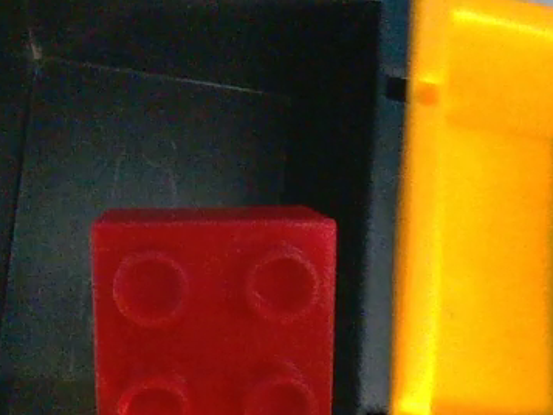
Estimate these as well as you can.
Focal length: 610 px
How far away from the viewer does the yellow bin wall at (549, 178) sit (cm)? 27.4
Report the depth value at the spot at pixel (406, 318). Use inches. 6.4
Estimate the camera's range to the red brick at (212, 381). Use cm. 8.1
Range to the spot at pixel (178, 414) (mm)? 80
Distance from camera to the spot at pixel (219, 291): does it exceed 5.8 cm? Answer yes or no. Yes.
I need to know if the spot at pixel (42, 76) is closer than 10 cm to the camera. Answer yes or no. No.
